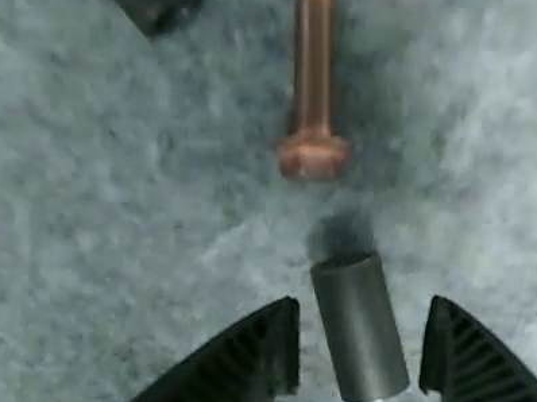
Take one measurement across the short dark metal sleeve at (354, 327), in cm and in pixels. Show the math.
True size ≈ 1.6 cm
Edge pixels: (325, 335), (394, 317)
Size in pixels = √((394 - 325)² + (335 - 317)²) = 71 px
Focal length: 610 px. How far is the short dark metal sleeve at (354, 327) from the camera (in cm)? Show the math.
Distance = focal length · true size / size in pixels = 610 · 1.6 / 71 = 13.7 cm
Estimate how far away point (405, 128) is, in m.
0.16
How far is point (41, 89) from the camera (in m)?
0.15
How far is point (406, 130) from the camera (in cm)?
15.6
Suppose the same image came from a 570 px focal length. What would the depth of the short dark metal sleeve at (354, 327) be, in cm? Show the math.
Distance = focal length · true size / size in pixels = 570 · 1.6 / 71 = 12.8 cm
